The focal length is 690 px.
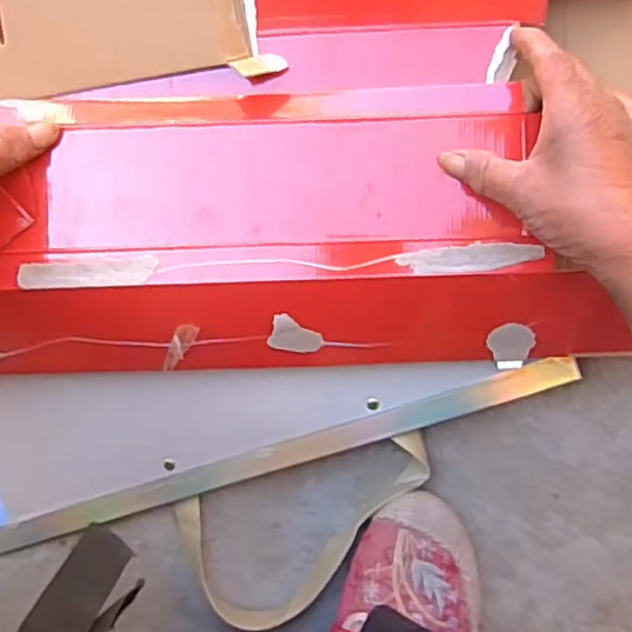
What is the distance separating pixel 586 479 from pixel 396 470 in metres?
0.14

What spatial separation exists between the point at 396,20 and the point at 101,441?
0.34 m

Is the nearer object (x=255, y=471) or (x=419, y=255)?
(x=419, y=255)

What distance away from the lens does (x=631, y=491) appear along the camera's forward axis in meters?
0.52

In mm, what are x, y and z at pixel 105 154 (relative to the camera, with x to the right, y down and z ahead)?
(-123, -96, 402)

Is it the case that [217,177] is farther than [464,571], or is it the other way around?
[464,571]

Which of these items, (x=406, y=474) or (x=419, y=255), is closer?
(x=419, y=255)

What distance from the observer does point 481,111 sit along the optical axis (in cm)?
39.7

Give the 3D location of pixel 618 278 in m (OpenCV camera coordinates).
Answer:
(0.147, -0.019, 0.332)

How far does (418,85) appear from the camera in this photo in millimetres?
405

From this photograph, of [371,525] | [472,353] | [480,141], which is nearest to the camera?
[480,141]

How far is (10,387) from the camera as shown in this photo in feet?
1.61

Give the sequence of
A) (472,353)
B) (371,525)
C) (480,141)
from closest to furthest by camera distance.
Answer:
(480,141), (472,353), (371,525)

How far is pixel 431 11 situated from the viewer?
0.39 m

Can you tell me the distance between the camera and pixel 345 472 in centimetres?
51.3

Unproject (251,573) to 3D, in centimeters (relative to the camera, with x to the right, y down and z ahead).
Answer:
(-4.5, 17.9, 51.8)

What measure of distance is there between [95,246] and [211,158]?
8.6cm

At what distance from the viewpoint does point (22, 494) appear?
1.654ft

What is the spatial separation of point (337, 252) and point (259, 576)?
0.828 ft

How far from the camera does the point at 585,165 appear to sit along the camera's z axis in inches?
13.02

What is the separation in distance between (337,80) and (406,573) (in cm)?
32.7

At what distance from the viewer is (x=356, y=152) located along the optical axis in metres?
0.40

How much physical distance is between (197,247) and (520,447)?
0.907 feet
